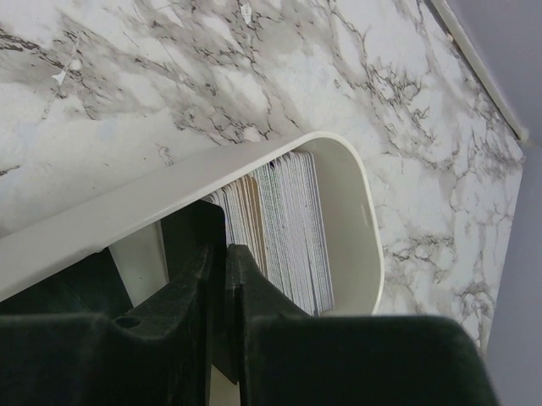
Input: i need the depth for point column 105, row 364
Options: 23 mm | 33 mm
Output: 33 mm
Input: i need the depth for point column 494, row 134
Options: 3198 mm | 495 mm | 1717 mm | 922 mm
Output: 495 mm
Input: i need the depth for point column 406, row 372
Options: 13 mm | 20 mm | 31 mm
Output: 31 mm
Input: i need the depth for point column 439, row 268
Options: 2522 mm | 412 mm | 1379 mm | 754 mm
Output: 412 mm
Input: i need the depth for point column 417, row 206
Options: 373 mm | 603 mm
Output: 373 mm
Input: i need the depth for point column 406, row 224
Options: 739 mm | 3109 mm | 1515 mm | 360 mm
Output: 360 mm
